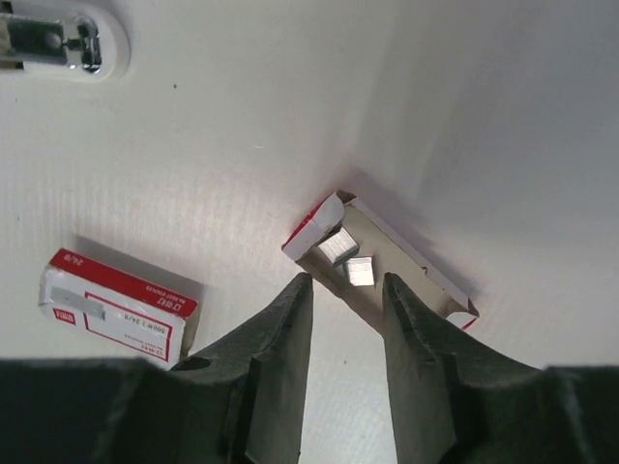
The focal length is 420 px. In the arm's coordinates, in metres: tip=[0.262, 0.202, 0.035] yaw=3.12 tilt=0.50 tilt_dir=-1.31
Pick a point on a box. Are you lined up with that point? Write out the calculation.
Box: at (340, 213)
Spot straight below the gripper: (356, 248)
Error right in the picture ~ -0.005 m
Error up in the picture ~ 0.017 m
Picture right, in the arm's axes = (cos(yaw), sin(yaw)) = (cos(3.12), sin(3.12)) = (-1.000, 0.022)
Picture up, in the arm's axes = (-sin(yaw), cos(yaw)) = (-0.022, -1.000)
Move = error right * picture right + error up * picture up = -0.005 * (-1.000, 0.022) + 0.017 * (-0.022, -1.000) = (0.005, -0.017) m
Goal = tip + move = (0.262, 0.202) + (0.005, -0.017) = (0.267, 0.185) m
Length of the move = sqrt(0.005**2 + (-0.017)**2) = 0.018 m
Lined up (within 0.02 m)? 0.018 < 0.02, so yes
